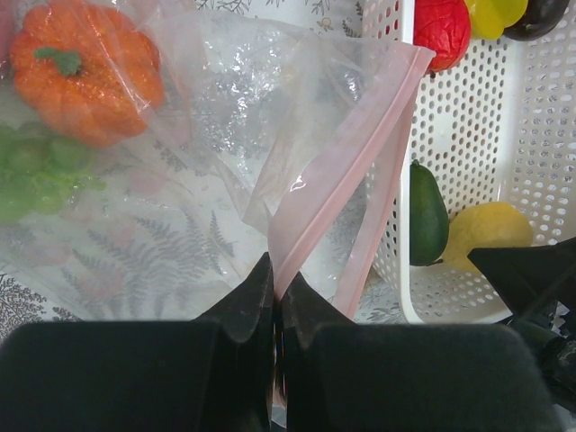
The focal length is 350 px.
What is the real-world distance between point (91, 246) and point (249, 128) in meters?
0.156

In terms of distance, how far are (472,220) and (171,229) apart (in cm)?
28.5

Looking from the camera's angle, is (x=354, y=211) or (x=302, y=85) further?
(x=354, y=211)

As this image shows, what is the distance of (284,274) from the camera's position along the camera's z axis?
0.113m

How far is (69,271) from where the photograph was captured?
0.889 feet

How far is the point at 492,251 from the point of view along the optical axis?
317 millimetres

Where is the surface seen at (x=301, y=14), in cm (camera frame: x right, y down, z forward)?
(1.6, -16.4, 28.1)

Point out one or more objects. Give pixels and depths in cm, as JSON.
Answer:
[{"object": "zip-top bag", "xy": [270, 117], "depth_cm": 29.9}, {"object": "orange fruit", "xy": [85, 72], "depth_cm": 22.9}]

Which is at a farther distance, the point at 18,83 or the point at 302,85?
the point at 302,85

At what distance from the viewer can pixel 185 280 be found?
30.8 centimetres

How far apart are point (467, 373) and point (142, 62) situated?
271 mm

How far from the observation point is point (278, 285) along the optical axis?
0.342ft

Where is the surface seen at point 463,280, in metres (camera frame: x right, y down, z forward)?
(0.205, 0.068, 0.392)

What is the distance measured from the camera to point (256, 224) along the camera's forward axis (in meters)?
0.316

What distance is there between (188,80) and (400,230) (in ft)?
0.649

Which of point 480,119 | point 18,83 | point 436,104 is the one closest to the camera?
point 18,83

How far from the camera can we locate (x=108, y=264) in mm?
280

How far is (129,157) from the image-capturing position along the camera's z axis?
0.264m
